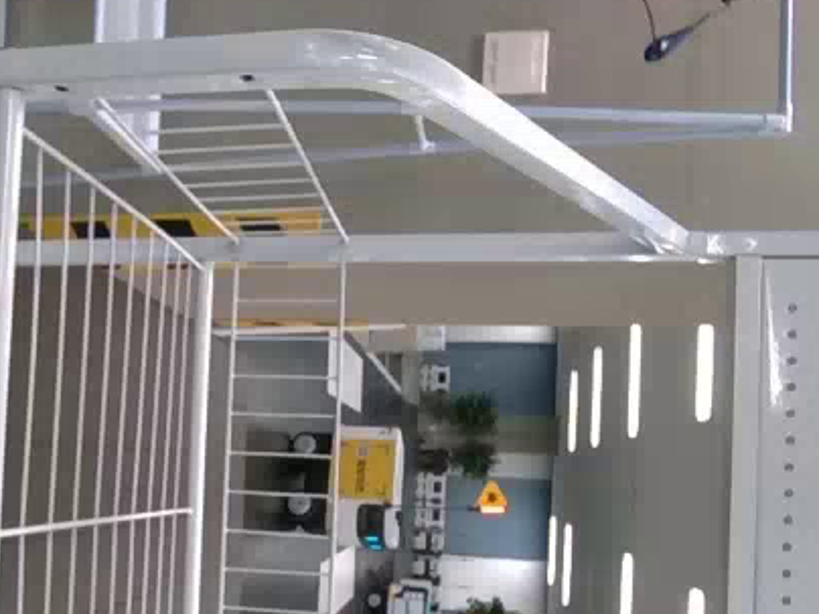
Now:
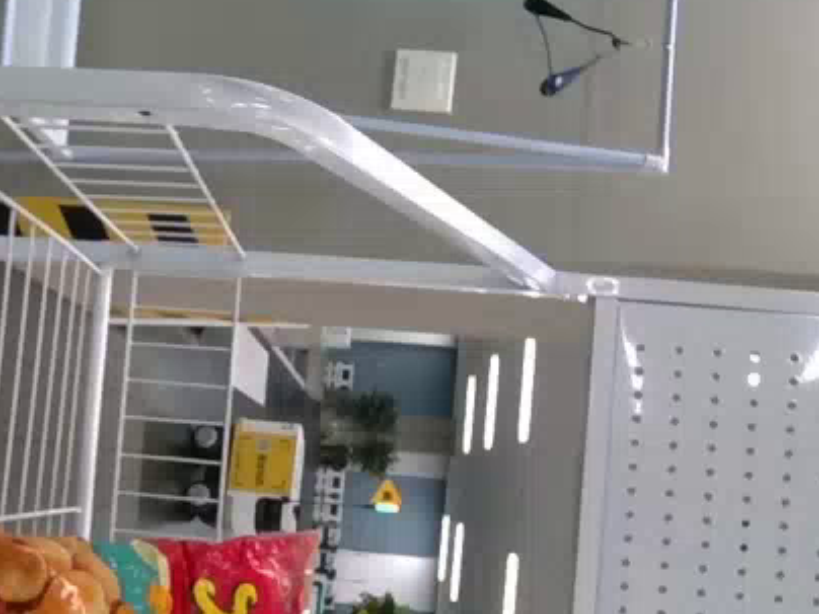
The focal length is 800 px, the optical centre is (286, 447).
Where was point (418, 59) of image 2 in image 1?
[509, 41]
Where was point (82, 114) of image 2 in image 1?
[177, 87]
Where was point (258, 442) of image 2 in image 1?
[357, 448]
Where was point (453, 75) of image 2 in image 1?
[546, 54]
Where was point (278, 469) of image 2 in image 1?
[379, 474]
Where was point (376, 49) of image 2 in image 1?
[463, 35]
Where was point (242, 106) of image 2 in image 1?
[348, 59]
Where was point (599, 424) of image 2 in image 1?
[747, 395]
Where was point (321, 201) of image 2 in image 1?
[413, 195]
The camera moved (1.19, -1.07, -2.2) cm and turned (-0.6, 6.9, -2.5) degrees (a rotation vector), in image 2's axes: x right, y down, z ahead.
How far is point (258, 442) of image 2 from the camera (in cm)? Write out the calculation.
In image 1: (357, 448)
Lens distortion: small
Without the rotation = (357, 448) rotated by (0.6, -6.9, 2.5) degrees = (261, 441)
Shift in x = 261 - 258 = 3 px, too small to triangulate
Depth by eye: about 492.2 cm
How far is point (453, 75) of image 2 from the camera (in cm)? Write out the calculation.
In image 1: (546, 54)
Lens distortion: small
Without the rotation = (546, 54) rotated by (0.6, -6.9, 2.5) degrees = (460, 66)
Shift in y = 66 - 75 = -9 px, too small to triangulate
Depth by eye: about 155.8 cm
